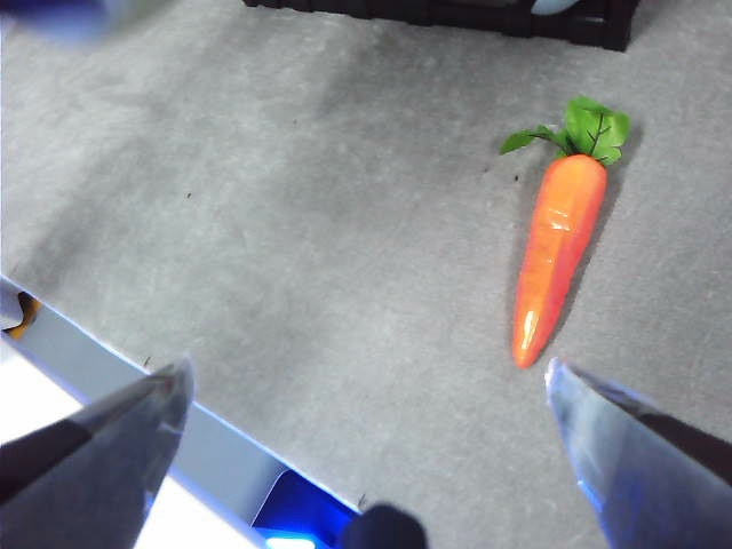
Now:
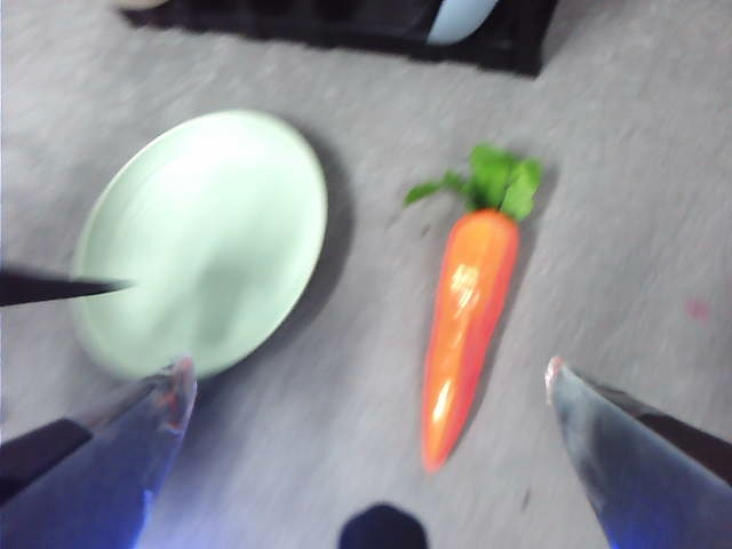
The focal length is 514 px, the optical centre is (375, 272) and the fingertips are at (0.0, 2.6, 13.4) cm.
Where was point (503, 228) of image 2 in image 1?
[594, 169]
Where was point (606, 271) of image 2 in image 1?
[686, 214]
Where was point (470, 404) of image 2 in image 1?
[557, 318]
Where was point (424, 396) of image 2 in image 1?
[515, 311]
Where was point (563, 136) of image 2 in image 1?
[648, 100]
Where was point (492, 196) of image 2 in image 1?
[584, 142]
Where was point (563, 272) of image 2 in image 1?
[646, 213]
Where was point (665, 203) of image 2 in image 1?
out of view
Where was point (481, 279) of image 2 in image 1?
[572, 211]
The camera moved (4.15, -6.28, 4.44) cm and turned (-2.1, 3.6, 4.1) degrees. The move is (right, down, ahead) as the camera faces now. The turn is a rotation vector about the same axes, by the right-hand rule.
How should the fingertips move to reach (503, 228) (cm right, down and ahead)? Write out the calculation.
Same point in image 1: (594, 169)
Lens distortion: small
Corrected for the turn = (594, 169) rotated by (2.1, -3.6, -4.1) degrees = (550, 138)
Parallax in y = 138 - 228 = -90 px
Pixels from centre = 138 - 272 = -134 px
Depth = (focal length × move down - pixels from centre × move ahead) / parallax = (514 × (-6.28) - (-134) × 4.44) / (-90) = (-3227.92 - (-594.96)) / (-90) = -2632.96 / (-90) = 29.3 cm
Right of the camera = (x - centre x) × depth / focal length = (503 - 375) × 29.3 / 514 = 7.3 cm
Down from the camera = (y - centre y) × depth / focal length = (228 - 272) × 29.3 / 514 = -2.5 cm
From the fingertips = (right, down, depth) - fingertips = (7.3, -2.5, 29.3) - (0.0, 2.6, 13.4) = (7.3, -5.1, 15.9) cm
Would closing now pinch that exact spot? no
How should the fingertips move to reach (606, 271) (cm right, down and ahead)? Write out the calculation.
Same point in image 1: (686, 214)
Lens distortion: small
Corrected for the turn = (686, 214) rotated by (2.1, -3.6, -4.1) degrees = (640, 177)
Parallax in y = 177 - 271 = -94 px
Pixels from centre = 177 - 272 = -95 px
Depth = (focal length × move down - pixels from centre × move ahead) / parallax = (514 × (-6.28) - (-95) × 4.44) / (-94) = (-3227.92 - (-421.8)) / (-94) = -2806.12 / (-94) = 29.9 cm
Right of the camera = (x - centre x) × depth / focal length = (606 - 375) × 29.9 / 514 = 13.4 cm
Down from the camera = (y - centre y) × depth / focal length = (271 - 272) × 29.9 / 514 = -0.1 cm
From the fingertips = (right, down, depth) - fingertips = (13.4, -0.1, 29.9) - (0.0, 2.6, 13.4) = (13.4, -2.7, 16.5) cm
Would closing now pinch that exact spot? no
